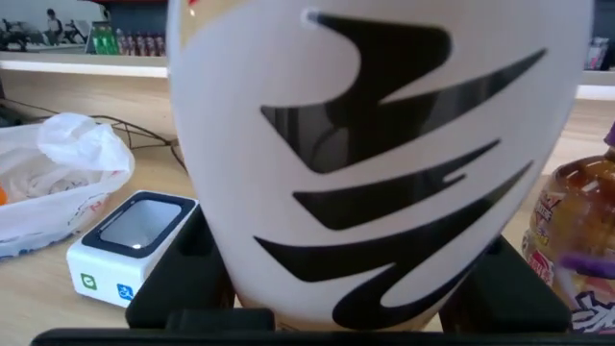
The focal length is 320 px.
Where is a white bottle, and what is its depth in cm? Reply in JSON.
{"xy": [374, 164], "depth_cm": 5.0}
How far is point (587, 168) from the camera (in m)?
0.171
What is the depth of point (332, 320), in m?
0.071
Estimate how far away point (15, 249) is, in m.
0.377
